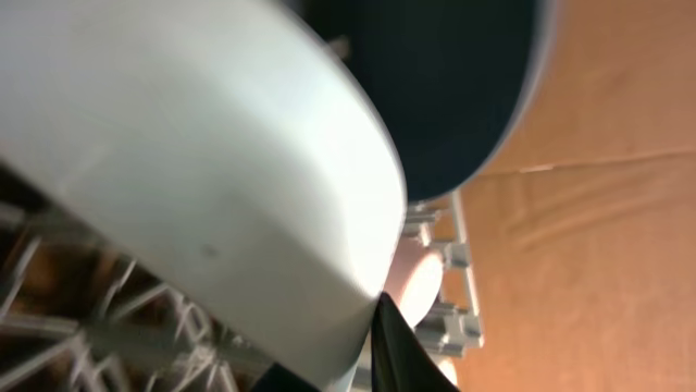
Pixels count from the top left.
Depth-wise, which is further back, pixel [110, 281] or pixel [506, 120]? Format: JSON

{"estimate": "pixel [110, 281]"}

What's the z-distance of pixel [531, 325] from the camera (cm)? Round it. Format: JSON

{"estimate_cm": 48}

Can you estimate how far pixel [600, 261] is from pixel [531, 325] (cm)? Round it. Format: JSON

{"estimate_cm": 13}

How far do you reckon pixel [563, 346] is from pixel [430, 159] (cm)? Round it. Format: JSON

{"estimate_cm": 43}

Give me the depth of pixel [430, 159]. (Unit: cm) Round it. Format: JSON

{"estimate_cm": 19}

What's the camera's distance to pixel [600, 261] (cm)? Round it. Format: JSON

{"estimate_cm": 42}

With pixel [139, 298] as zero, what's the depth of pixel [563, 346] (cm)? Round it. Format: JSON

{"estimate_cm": 28}

